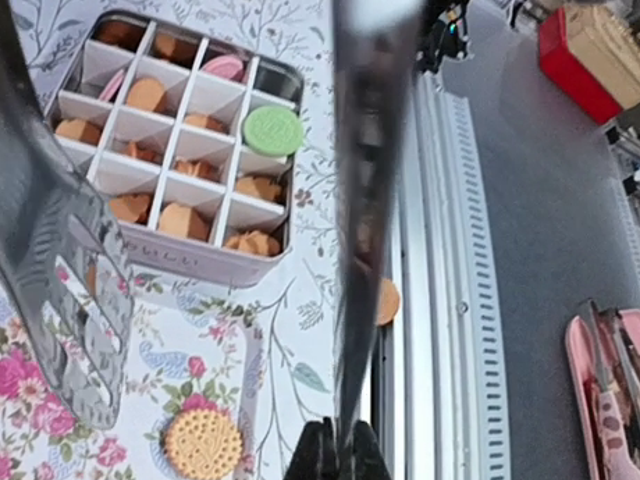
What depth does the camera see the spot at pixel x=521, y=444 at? 0.39 m
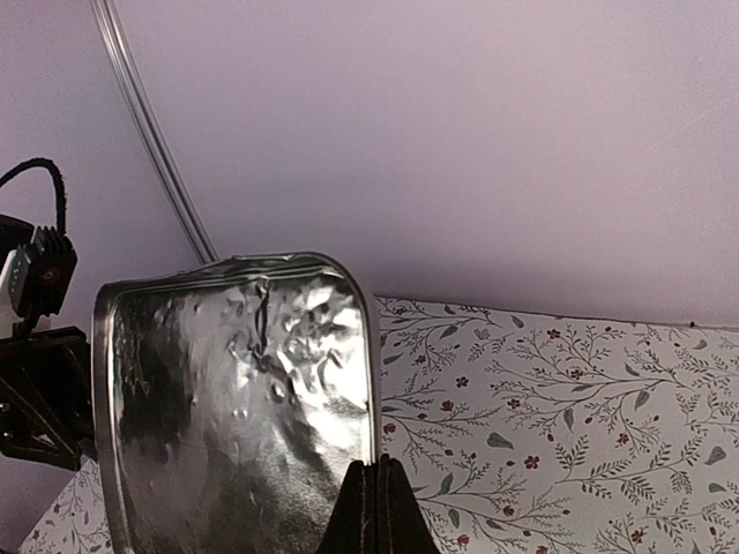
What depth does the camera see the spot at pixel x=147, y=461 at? 0.14 m
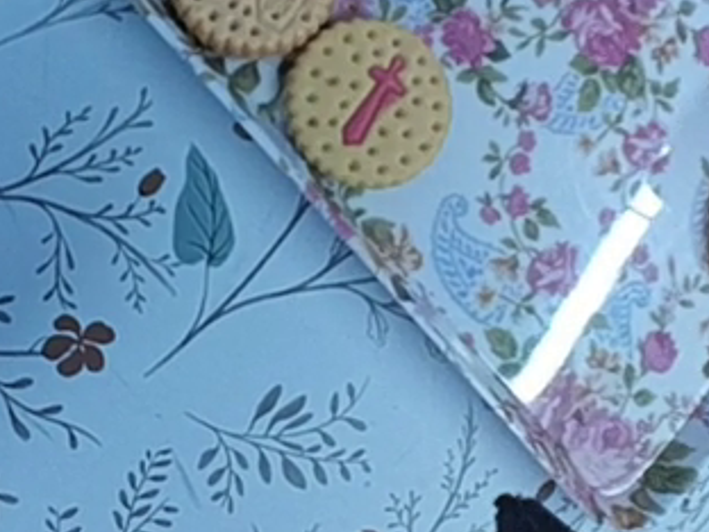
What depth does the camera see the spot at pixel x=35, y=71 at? 0.20 m
